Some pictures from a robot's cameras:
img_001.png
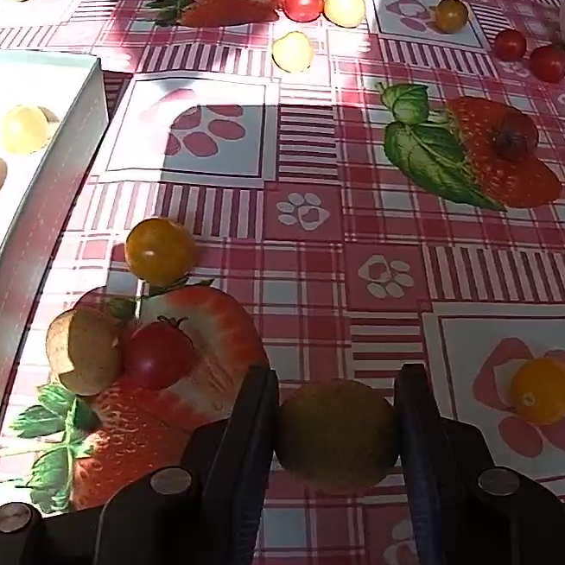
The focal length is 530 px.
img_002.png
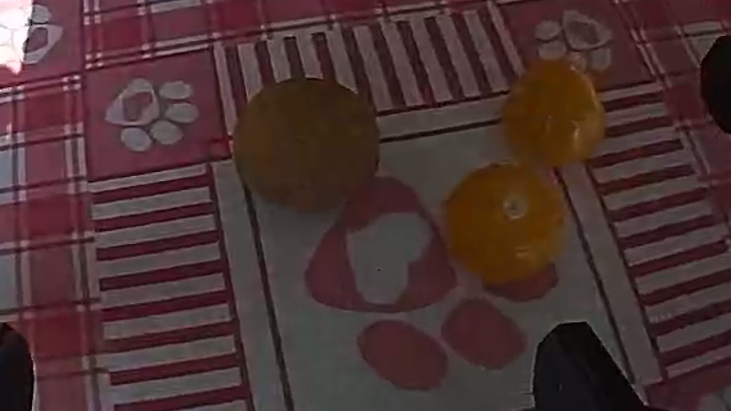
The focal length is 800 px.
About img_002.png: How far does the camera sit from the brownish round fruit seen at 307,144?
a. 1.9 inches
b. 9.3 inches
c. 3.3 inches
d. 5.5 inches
d
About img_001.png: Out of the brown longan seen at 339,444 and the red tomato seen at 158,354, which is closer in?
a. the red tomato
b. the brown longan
b
